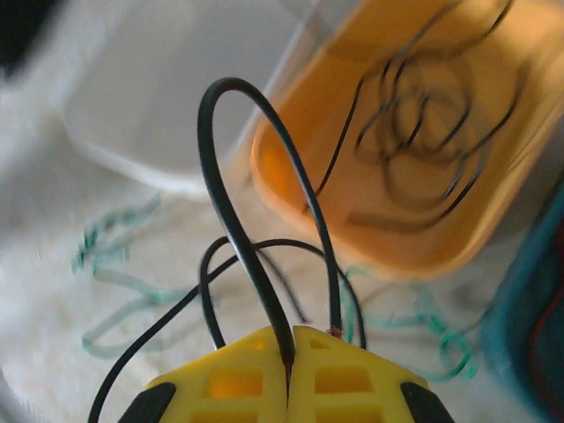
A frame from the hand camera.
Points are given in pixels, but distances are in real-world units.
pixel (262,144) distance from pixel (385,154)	11.3 cm
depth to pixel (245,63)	34.7 cm
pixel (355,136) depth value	30.2 cm
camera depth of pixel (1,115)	37.2 cm
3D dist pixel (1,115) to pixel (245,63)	27.3 cm
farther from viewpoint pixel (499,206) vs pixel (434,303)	Pixel (434,303)
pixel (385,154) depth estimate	29.3 cm
